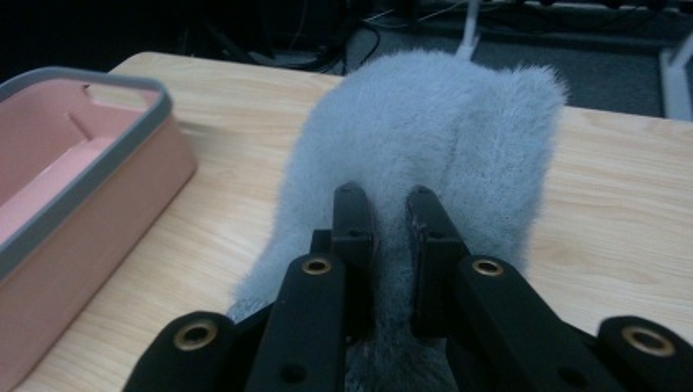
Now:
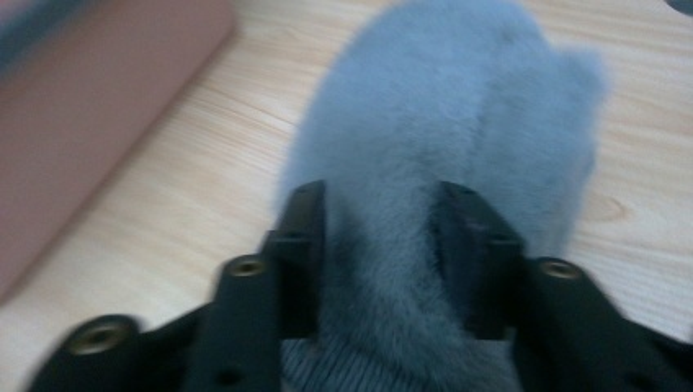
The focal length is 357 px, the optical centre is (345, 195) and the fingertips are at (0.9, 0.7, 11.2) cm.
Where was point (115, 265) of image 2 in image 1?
[105, 351]
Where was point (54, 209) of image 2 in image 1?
[62, 313]
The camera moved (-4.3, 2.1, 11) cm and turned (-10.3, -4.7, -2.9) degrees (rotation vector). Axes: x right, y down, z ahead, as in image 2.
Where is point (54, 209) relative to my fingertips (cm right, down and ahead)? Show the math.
In image 1: (62, 313)
Lens distortion: small
Without the rotation = (62, 313) rotated by (10.3, 4.7, 2.9) degrees = (112, 228)
Disparity in x = 112 - 54 = 58 px
Pixels from centre = 112 - 345 = -233 px
Depth = (focal length * move right - pixels from centre * move ahead) / disparity = (357 * (-4.3) - (-233) * 11) / 58 = (-1535.1 - (-2563)) / 58 = 1027.9 / 58 = 17.7 cm
Right of the camera: about -14.6 cm
Down from the camera: about 0.7 cm
Offset = (right, down, depth) - fingertips = (-14.6, 0.7, 17.7) - (0.9, 0.7, 11.2) = (-15.5, 0.0, 6.5) cm
If I closed now, would that point be between the fingertips? no
